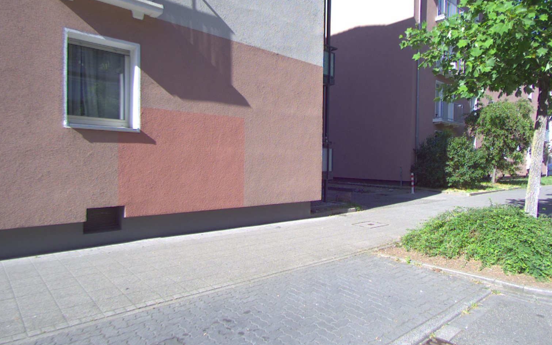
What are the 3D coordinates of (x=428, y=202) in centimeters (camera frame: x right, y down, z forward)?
(550, 104, 1278)

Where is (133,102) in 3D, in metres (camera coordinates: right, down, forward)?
(-2.43, -1.15, 6.32)

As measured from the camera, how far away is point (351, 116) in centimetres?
2169

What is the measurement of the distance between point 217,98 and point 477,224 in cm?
518

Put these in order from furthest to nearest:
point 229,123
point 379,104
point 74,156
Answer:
point 379,104 → point 229,123 → point 74,156

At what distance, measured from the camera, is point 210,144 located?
7075 millimetres

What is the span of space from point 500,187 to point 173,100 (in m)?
17.9

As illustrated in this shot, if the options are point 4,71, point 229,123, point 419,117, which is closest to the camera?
point 4,71

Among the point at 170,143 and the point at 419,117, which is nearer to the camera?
the point at 170,143

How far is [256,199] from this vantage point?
7810mm

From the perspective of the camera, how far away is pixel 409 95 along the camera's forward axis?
1872 cm

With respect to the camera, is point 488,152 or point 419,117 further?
point 488,152

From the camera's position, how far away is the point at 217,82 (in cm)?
713

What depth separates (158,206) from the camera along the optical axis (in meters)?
6.43

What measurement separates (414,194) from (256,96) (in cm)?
1036

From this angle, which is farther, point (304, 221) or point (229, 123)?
point (304, 221)

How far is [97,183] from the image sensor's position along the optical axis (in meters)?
5.79

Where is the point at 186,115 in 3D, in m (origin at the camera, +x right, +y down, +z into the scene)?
(-1.63, -1.01, 6.72)

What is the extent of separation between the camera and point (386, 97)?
19817 millimetres

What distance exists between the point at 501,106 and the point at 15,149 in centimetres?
2171

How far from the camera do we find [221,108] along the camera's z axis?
23.6ft

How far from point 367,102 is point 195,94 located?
15.7 meters

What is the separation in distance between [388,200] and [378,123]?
311 inches
